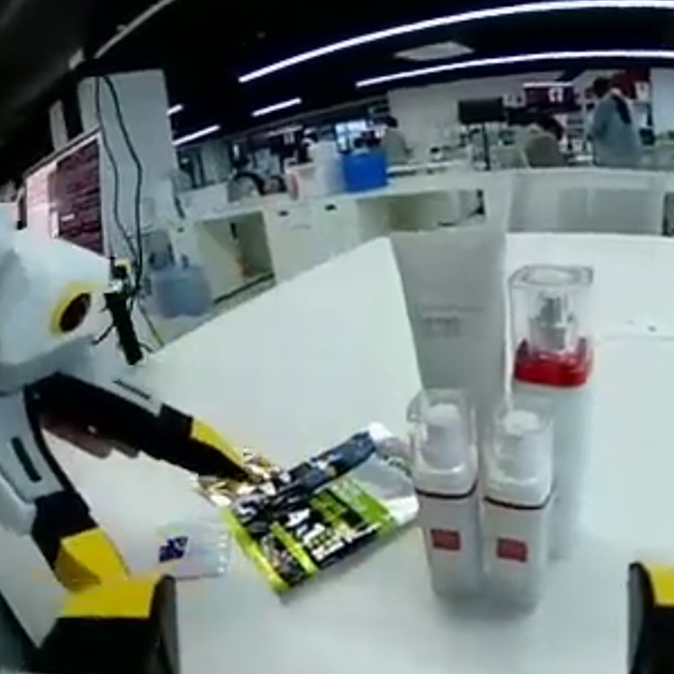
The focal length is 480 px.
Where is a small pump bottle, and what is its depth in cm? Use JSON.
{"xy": [519, 449], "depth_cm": 19.2}
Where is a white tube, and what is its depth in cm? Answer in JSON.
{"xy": [454, 269], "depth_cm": 22.7}
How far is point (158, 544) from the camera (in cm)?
30.9
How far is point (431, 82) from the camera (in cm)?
488.9
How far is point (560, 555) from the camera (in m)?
0.260
